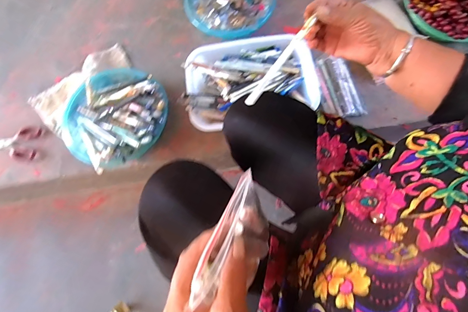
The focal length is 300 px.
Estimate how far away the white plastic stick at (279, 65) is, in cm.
35.3
